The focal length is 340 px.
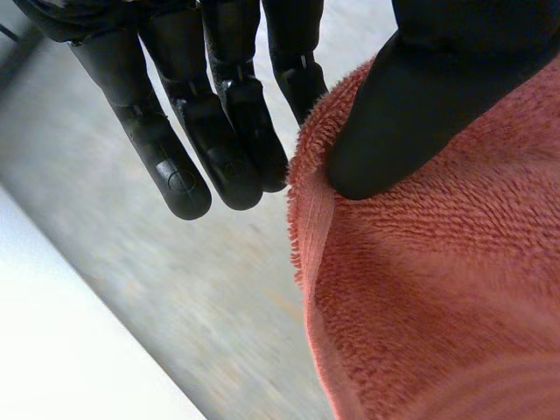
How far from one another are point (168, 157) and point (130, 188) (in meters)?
0.718

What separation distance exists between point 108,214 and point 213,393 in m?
0.459

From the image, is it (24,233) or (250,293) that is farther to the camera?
(24,233)

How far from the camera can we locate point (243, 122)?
137mm

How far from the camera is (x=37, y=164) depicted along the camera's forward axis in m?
0.939

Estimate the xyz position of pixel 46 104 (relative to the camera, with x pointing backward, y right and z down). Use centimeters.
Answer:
(-101.1, -69.5, -32.2)

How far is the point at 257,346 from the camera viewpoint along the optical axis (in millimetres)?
555

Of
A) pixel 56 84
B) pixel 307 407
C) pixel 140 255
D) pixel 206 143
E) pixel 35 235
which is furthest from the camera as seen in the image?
pixel 56 84

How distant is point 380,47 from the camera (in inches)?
25.23

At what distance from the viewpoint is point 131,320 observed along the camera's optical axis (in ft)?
2.180

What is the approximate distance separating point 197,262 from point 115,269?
0.203m

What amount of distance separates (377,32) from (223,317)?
1.975 feet

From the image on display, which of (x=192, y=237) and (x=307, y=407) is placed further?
(x=192, y=237)

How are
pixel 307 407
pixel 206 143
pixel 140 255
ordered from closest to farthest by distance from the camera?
pixel 206 143 < pixel 307 407 < pixel 140 255

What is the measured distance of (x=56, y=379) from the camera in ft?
1.930

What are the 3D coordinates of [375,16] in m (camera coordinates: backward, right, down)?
(-0.669, 0.186, -0.387)

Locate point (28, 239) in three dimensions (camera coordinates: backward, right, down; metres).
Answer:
(-0.822, -0.609, 0.064)

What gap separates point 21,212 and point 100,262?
0.339m

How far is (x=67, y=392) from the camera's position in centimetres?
57.2

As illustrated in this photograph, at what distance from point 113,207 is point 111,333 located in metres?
0.280

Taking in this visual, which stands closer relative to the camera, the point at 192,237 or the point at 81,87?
the point at 192,237

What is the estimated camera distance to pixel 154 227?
0.714m

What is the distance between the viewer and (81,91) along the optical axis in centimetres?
96.4
